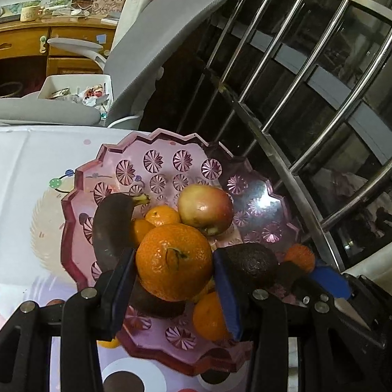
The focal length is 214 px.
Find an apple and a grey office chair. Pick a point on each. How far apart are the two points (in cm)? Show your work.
Apple: pixel (205, 209), depth: about 22.8 cm
Grey office chair: pixel (159, 49), depth: about 32.8 cm
Difference across the image: about 30.1 cm
Depth difference = 32.8 - 22.8 = 10.0 cm
Distance = sqrt(difference across the image^2 + depth difference^2) = sqrt(30.1^2 + 10.0^2) = 31.7 cm
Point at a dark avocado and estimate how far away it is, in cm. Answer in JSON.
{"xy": [251, 263], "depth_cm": 19.4}
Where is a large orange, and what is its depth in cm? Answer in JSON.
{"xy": [174, 263], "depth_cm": 9.9}
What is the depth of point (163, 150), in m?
0.271
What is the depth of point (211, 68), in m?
0.583
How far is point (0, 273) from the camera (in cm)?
16.2
